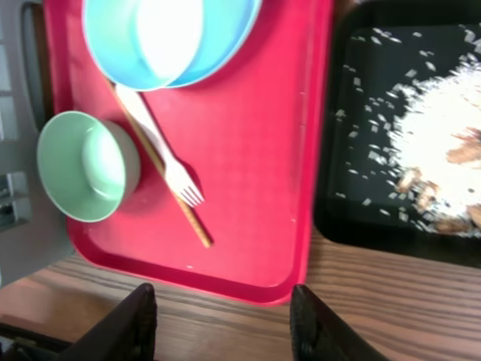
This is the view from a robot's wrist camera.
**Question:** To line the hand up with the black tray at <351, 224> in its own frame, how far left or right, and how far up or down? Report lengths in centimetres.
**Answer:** 11.8 centimetres to the right and 9.0 centimetres down.

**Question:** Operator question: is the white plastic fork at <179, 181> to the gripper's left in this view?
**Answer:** Yes.

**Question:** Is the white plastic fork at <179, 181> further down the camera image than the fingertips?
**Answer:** No.

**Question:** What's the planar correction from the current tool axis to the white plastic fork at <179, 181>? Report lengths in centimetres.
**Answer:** 4.7 centimetres to the left and 7.4 centimetres down.

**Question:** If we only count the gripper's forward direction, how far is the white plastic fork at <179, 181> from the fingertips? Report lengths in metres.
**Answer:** Approximately 0.243 metres.

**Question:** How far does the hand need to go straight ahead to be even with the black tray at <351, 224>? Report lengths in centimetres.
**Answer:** Approximately 18.4 centimetres.

